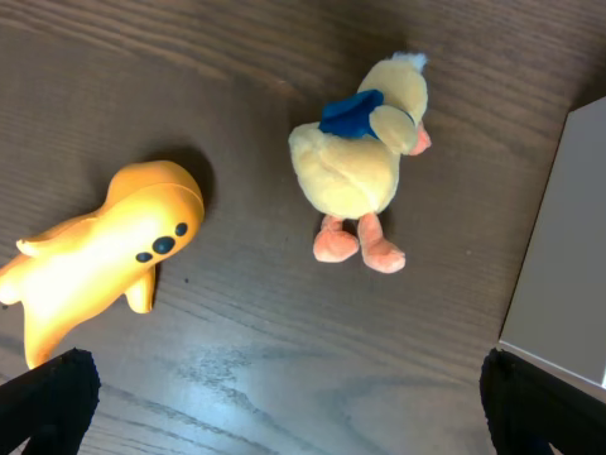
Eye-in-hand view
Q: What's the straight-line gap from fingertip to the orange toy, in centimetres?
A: 18.9 centimetres
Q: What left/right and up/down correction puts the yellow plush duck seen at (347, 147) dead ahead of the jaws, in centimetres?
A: Right by 3.9 centimetres, then up by 0.6 centimetres
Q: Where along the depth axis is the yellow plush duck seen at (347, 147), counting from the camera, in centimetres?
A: 25.1 centimetres
